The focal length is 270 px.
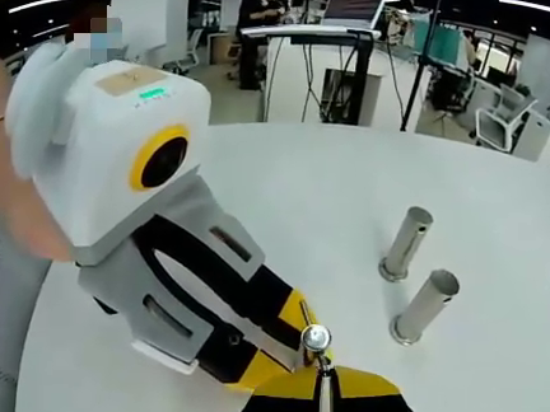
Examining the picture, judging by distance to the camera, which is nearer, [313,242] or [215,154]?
[313,242]

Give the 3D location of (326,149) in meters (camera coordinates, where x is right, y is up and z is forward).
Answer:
(0.071, 0.082, 0.376)

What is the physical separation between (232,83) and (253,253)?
388.5cm

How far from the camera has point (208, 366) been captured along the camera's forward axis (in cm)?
10.2

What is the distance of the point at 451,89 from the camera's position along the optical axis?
2942mm

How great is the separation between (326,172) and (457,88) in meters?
3.91

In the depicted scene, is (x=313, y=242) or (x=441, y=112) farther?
(x=441, y=112)

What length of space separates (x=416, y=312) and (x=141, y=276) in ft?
0.51

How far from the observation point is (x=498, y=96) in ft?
7.89

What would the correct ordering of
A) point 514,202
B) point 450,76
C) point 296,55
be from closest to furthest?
point 514,202, point 296,55, point 450,76

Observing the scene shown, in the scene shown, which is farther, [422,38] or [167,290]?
[422,38]

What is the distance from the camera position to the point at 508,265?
0.21m

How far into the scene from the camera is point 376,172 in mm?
334

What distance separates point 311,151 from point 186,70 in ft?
13.74

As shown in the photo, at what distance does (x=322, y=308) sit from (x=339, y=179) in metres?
0.17

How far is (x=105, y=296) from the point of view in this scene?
9.3 centimetres

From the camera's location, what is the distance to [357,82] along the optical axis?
26.58 inches

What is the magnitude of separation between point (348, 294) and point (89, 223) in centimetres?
17.9

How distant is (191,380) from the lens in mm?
140

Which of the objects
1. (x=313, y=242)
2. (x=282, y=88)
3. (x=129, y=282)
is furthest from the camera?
(x=282, y=88)

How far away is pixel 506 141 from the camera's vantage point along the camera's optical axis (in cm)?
156.2

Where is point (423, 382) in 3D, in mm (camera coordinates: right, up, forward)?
(98, -117, 132)

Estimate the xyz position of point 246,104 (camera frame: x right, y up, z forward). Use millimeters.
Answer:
(-326, 1087, 2749)
